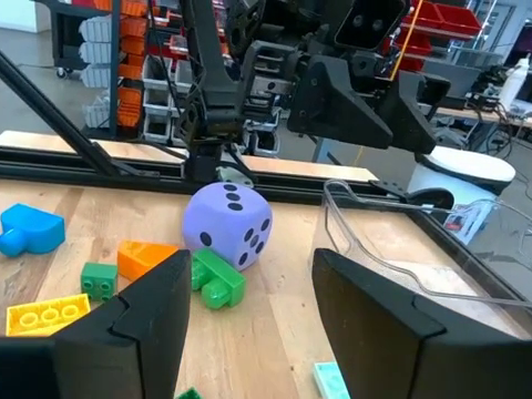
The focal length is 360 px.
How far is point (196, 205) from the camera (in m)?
0.398
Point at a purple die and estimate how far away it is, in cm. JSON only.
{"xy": [228, 225], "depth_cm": 38.0}
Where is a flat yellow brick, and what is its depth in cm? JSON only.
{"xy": [47, 317], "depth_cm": 29.9}
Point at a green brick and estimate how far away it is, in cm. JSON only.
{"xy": [220, 276], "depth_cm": 36.2}
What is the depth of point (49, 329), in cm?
28.5
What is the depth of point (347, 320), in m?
0.082
